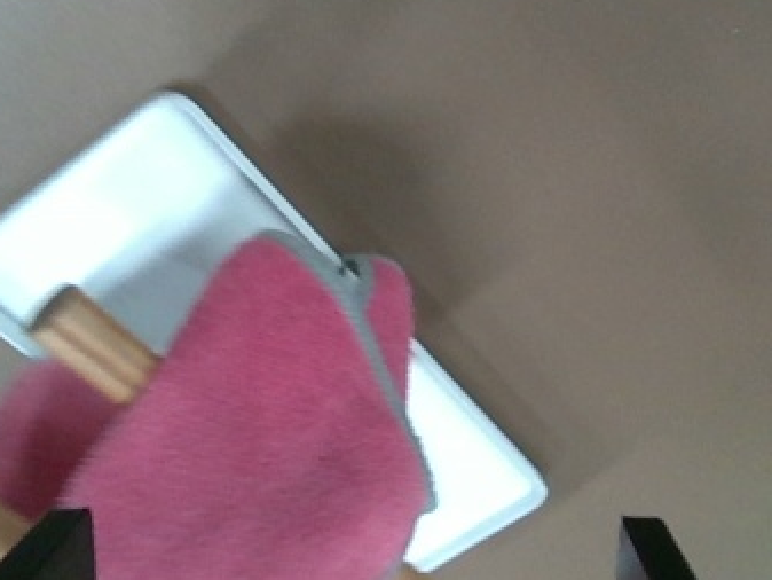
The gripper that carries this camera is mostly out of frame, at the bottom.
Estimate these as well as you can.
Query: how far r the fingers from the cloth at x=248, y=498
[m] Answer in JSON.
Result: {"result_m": 0.056}
